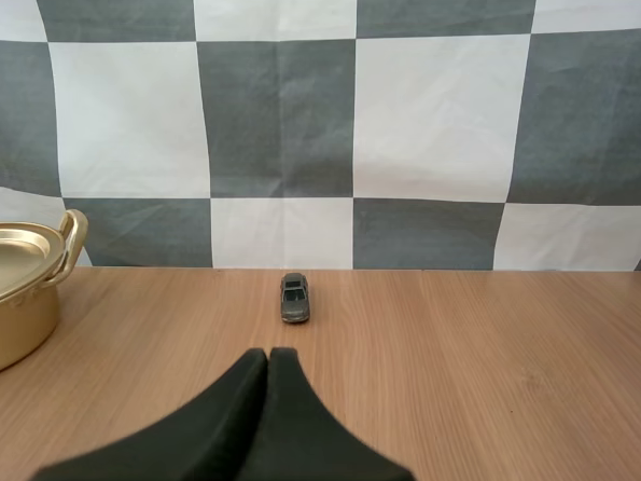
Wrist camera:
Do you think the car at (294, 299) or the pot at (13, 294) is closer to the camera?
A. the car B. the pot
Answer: B
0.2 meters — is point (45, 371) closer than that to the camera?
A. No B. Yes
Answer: A
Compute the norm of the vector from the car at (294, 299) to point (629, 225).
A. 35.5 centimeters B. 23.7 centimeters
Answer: A
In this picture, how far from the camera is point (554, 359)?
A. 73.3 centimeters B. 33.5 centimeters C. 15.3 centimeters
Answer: B
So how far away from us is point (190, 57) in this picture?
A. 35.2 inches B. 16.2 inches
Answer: B
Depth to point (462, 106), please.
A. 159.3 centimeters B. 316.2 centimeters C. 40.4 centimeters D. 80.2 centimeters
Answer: C
